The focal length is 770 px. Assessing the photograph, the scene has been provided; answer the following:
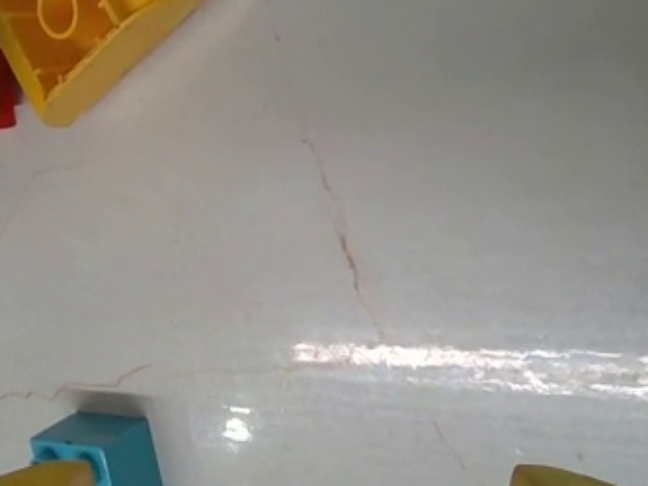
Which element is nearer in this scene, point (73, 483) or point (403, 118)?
point (73, 483)

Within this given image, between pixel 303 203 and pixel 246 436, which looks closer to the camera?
pixel 303 203

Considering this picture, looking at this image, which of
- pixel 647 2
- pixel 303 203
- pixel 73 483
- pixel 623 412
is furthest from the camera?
pixel 303 203

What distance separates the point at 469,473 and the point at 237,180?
0.287ft

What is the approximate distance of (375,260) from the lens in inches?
6.88

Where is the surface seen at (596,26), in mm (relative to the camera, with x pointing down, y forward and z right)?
(-39, 140, 49)

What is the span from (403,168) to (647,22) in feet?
0.180

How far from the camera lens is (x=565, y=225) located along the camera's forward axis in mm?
152

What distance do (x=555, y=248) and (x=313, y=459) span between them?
0.086 meters

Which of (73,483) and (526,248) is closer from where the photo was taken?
(73,483)

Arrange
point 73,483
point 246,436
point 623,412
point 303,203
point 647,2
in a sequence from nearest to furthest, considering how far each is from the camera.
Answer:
point 73,483, point 647,2, point 623,412, point 303,203, point 246,436

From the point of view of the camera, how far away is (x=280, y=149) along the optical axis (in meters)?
0.179

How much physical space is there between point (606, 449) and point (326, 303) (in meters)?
0.068

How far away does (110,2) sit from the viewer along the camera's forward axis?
0.164m

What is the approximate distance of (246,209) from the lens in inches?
7.43

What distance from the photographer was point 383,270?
174mm

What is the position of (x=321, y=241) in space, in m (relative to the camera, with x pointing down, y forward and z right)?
(0.000, 0.180, -0.001)

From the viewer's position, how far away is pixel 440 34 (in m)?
0.154

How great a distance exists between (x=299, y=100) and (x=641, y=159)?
0.240 ft

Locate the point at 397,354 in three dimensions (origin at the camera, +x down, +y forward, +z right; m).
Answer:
(0.026, 0.178, 0.017)

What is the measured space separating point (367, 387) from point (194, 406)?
0.057 m

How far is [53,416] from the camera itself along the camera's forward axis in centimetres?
24.9

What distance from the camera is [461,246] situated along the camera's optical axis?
16.4cm
